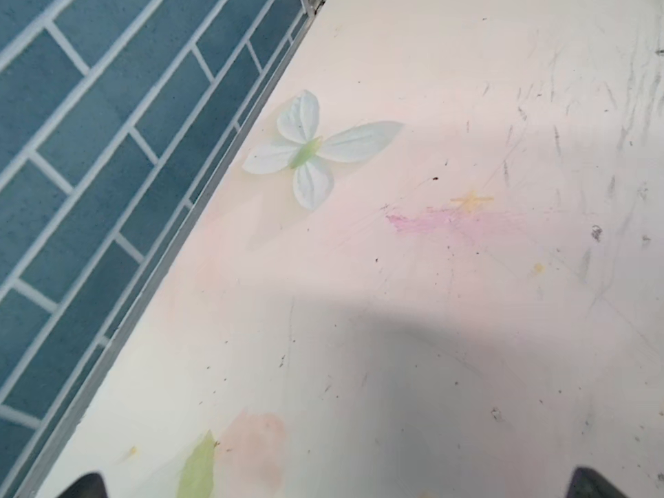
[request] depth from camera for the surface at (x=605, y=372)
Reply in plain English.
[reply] That's 20 centimetres.
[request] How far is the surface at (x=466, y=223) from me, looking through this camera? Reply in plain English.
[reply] The surface at (x=466, y=223) sits about 26 centimetres away.
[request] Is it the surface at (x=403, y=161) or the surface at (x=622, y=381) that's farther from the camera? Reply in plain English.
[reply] The surface at (x=403, y=161).
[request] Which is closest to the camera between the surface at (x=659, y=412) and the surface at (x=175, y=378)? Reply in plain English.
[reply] The surface at (x=659, y=412) sits closer.
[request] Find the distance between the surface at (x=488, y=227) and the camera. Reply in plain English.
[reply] Somewhere near 26 centimetres.
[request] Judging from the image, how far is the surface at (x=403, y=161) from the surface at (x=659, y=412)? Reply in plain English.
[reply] It comes to 18 centimetres.
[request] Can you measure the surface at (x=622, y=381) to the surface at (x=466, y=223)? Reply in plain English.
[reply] 10 centimetres
